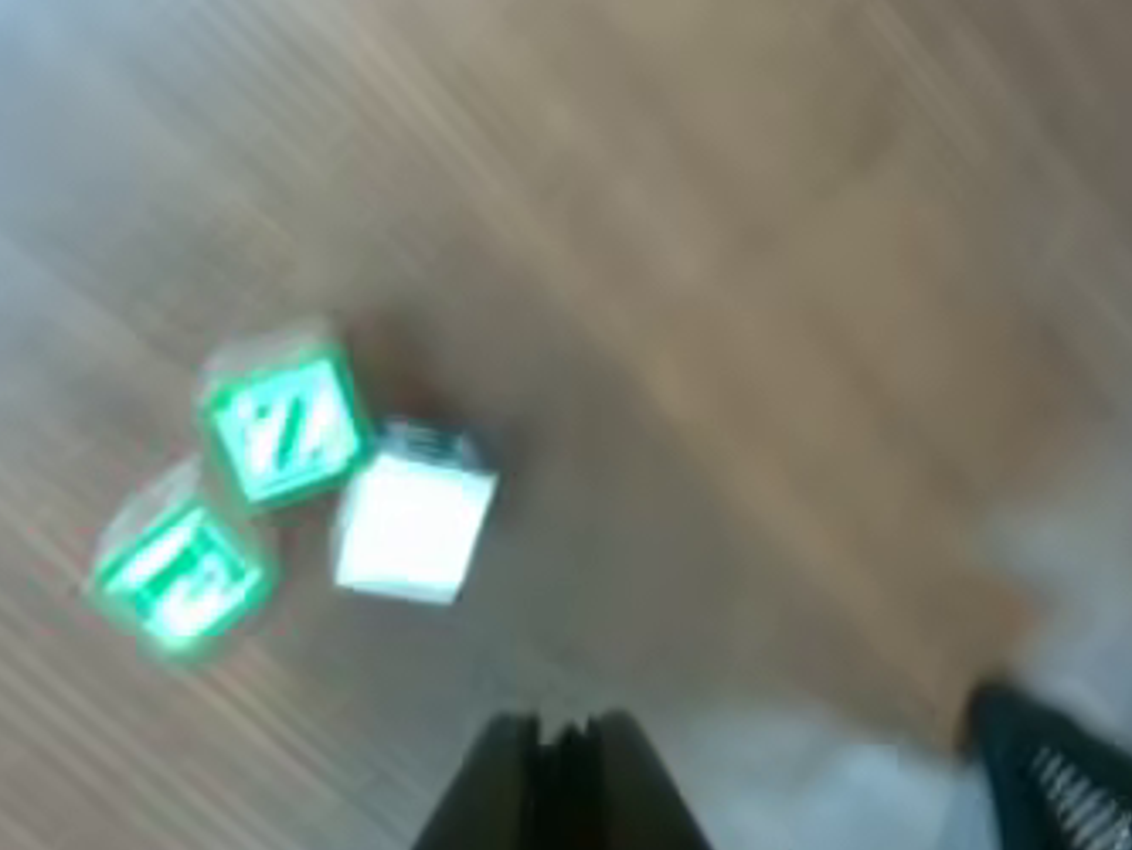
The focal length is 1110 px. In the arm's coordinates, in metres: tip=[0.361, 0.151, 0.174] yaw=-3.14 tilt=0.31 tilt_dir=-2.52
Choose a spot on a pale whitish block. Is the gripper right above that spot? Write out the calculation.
Pale whitish block: at (416, 501)
Where the gripper would land: (372, 309)
Error right in the image ~ 0.006 m
Error up in the image ~ -0.040 m
Image right, in the arm's axes = (cos(yaw), sin(yaw)) = (cos(-3.14), sin(-3.14)) = (-1.000, -0.002)
Image up, in the arm's axes = (-sin(yaw), cos(yaw)) = (0.002, -1.000)
Move = error right * image right + error up * image up = 0.006 * (-1.000, -0.002) + (-0.040) * (0.002, -1.000) = (-0.006, 0.040) m
Goal = tip + move = (0.361, 0.151) + (-0.006, 0.040) = (0.355, 0.191) m
Distance to move = sqrt((-0.006)**2 + 0.040**2) = 0.040 m
Lined up (within 0.02 m)? 0.040 >= 0.02, so no
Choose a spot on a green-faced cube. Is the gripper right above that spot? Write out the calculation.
Green-faced cube: at (280, 399)
Where the gripper would land: (372, 309)
Error right in the image ~ -0.023 m
Error up in the image ~ -0.014 m
Image right, in the arm's axes = (cos(yaw), sin(yaw)) = (cos(-3.14), sin(-3.14)) = (-1.000, -0.002)
Image up, in the arm's axes = (-sin(yaw), cos(yaw)) = (0.002, -1.000)
Move = error right * image right + error up * image up = -0.023 * (-1.000, -0.002) + (-0.014) * (0.002, -1.000) = (0.023, 0.014) m
Goal = tip + move = (0.361, 0.151) + (0.023, 0.014) = (0.384, 0.165) m
Distance to move = sqrt(0.023**2 + 0.014**2) = 0.027 m
Lined up (within 0.02 m)? 0.027 >= 0.02, so no
